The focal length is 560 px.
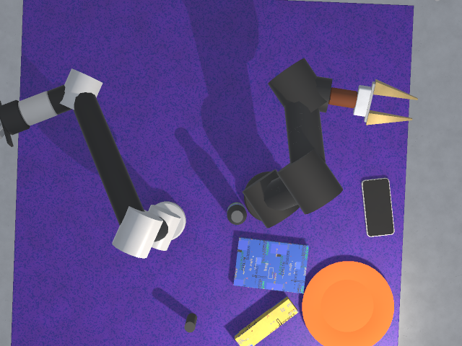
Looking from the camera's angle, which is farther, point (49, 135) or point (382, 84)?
point (49, 135)

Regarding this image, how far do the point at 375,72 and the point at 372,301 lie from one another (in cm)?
63.8

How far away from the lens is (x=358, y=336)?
1.570 m

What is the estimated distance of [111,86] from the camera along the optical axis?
5.138 feet

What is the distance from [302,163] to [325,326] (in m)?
0.564

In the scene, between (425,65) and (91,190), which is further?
(425,65)

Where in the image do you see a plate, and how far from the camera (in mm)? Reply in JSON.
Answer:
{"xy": [348, 305], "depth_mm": 1573}

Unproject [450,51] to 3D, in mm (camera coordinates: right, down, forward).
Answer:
(864, -480, 2226)

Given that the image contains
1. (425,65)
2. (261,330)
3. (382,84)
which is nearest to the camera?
(382,84)

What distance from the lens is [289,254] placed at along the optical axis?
5.104 feet

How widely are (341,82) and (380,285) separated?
1.878 feet

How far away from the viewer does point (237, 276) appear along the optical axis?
5.107 feet

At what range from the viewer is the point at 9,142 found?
1327 millimetres

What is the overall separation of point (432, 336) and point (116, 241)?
5.130 ft

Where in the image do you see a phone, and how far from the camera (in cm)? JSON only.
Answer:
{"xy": [377, 207], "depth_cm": 156.4}

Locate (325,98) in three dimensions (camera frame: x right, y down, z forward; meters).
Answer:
(0.218, -0.171, 1.294)

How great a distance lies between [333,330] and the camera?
157.3cm

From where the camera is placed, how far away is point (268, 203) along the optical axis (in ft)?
4.633

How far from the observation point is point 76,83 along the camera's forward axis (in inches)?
52.68
